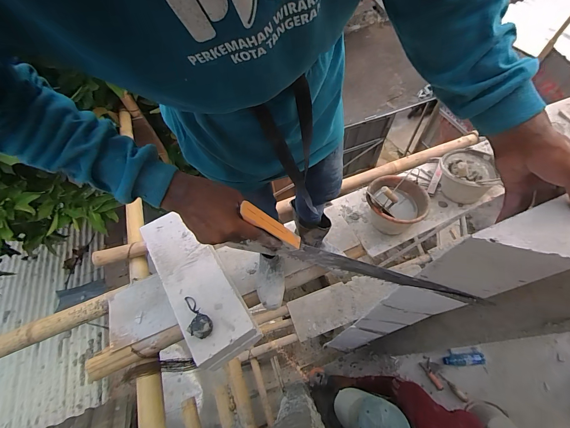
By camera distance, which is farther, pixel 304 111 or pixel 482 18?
pixel 304 111

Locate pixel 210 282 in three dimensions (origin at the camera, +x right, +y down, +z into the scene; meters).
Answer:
(-0.251, 0.233, 0.959)

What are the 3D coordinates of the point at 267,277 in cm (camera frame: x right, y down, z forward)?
(-6.7, 23.9, 106.6)

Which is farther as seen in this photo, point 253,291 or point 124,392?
point 124,392

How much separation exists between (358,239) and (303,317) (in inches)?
66.98

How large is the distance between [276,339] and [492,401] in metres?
1.686

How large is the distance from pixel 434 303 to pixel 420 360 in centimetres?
133.3

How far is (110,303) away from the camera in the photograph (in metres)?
1.063

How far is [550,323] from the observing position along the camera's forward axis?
57.0cm

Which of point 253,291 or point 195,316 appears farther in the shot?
point 253,291

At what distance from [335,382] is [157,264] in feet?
3.448

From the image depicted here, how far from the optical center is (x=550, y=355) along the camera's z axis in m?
1.571

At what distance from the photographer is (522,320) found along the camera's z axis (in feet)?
2.075

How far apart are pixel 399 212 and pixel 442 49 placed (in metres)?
0.932

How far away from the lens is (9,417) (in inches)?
74.47

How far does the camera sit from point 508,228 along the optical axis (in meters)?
0.322

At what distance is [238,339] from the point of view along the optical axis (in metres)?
0.856

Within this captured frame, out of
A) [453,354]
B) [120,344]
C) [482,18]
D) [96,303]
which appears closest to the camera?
[482,18]

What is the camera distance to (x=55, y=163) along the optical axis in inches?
11.85

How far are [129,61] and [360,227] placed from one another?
112.4 centimetres

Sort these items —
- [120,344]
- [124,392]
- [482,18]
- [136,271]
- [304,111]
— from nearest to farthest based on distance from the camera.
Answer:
[482,18]
[304,111]
[120,344]
[136,271]
[124,392]

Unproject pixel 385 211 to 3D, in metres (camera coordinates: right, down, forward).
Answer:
(0.381, -0.008, 1.071)

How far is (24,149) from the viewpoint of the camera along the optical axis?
289mm
